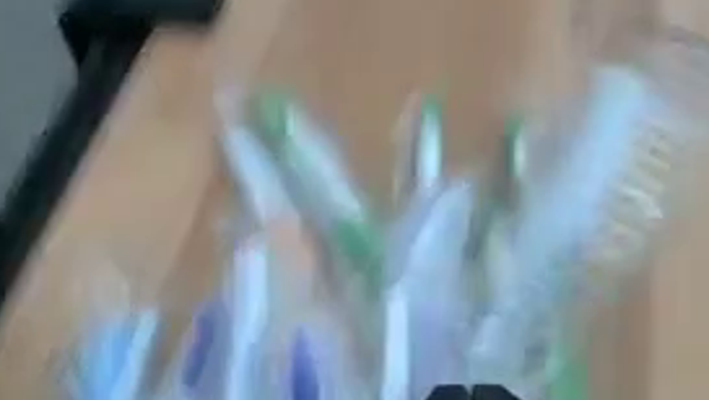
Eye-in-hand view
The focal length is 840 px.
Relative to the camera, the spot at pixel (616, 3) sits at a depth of 32 cm.
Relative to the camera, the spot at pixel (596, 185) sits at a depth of 26 cm.
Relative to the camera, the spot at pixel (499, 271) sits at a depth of 24 cm.
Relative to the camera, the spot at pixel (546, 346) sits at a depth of 23 cm.
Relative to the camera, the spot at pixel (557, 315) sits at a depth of 23 cm.
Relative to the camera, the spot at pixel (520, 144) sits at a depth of 28 cm.
